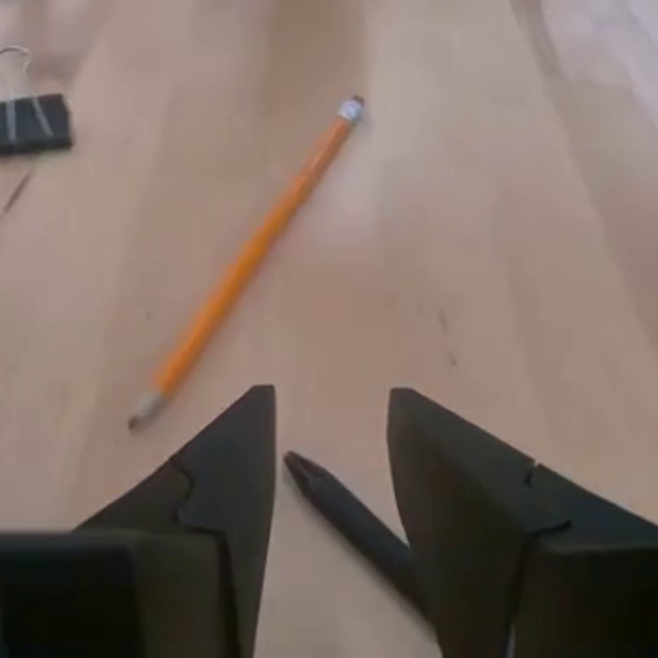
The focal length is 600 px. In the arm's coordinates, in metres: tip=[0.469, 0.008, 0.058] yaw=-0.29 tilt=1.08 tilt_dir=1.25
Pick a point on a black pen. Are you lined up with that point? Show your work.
Black pen: pixel (350, 521)
Going straight down, the gripper lands at: (303, 552)
Error right in the image ≈ 0.012 m
Error up in the image ≈ 0.008 m
Image right, in the arm's axes = (cos(yaw), sin(yaw)) = (cos(-0.29), sin(-0.29)) = (0.958, -0.286)
Image up, in the arm's axes = (-sin(yaw), cos(yaw)) = (0.286, 0.958)
Move = error right × image right + error up × image up = 0.012 × (0.958, -0.286) + 0.008 × (0.286, 0.958) = (0.014, 0.004) m
Target = tip + move = (0.469, 0.008) + (0.014, 0.004) = (0.483, 0.012) m
Length of the move = √(0.014² + 0.004²) = 0.015 m
Lined up (within 0.02 m)? 0.015 < 0.02, so yes
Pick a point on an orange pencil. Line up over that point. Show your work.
Orange pencil: pixel (244, 265)
Going straight down, the gripper lands at: (303, 552)
Error right in the image ≈ -0.020 m
Error up in the image ≈ 0.099 m
Image right, in the arm's axes = (cos(yaw), sin(yaw)) = (cos(-0.29), sin(-0.29)) = (0.958, -0.286)
Image up, in the arm's axes = (-sin(yaw), cos(yaw)) = (0.286, 0.958)
Move = error right × image right + error up × image up = -0.020 × (0.958, -0.286) + 0.099 × (0.286, 0.958) = (0.009, 0.101) m
Target = tip + move = (0.469, 0.008) + (0.009, 0.101) = (0.478, 0.109) m
Length of the move = √(0.009² + 0.101²) = 0.101 m
Already lined up (within 0.02 m)? 0.101 ≥ 0.02, so no
